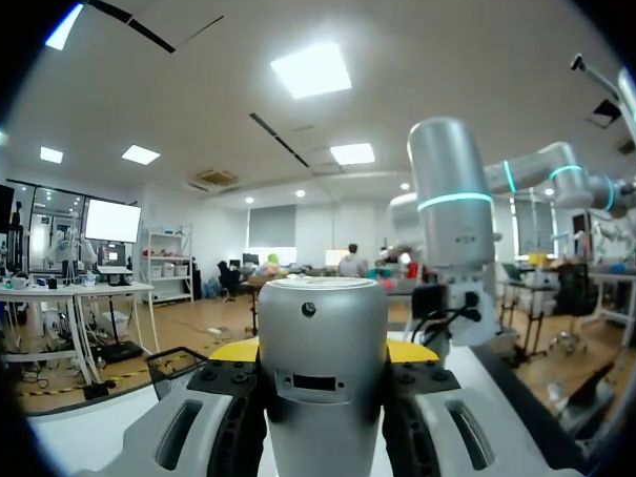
* **farther from lens, point (188, 326) or point (221, 70):** point (188, 326)
* **d(point (188, 326), point (509, 239)) (meters):** 7.08
* **estimated depth of point (326, 144) (meters):** 3.06
